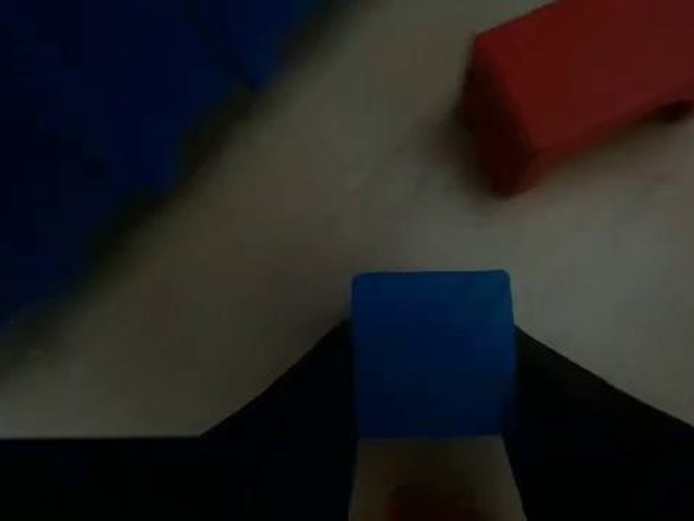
depth of the blue block at (x=430, y=352)
Answer in a sentence.
=> The depth is 83 millimetres.
depth from camera for point (x=660, y=316)
Answer in a sentence.
=> I'd estimate 108 millimetres.
Which is nearer to the camera, would you say: point (x=409, y=233) or the red block at (x=600, y=80)? Tell me briefly.
=> The red block at (x=600, y=80), I think.
Find the distance between point (x=625, y=405) and the camera. Tell me briefly.
=> Estimated at 64 millimetres.
Taking point (x=52, y=122) as the reference, how far behind it is point (x=594, y=317) in depth? Answer in a sentence.
=> The gap is 30 millimetres.
how far is the red block at (x=600, y=80) from point (x=625, y=405) in real life
Tell me briefly.
=> Straight line: 67 millimetres.
Which one is more in the foreground, point (x=341, y=194) or point (x=370, y=356)? Answer in a sentence.
=> Point (x=370, y=356) is in front.
The blue block at (x=430, y=352) is how far from point (x=660, y=316)? Answer in a sentence.
=> It comes to 67 millimetres.
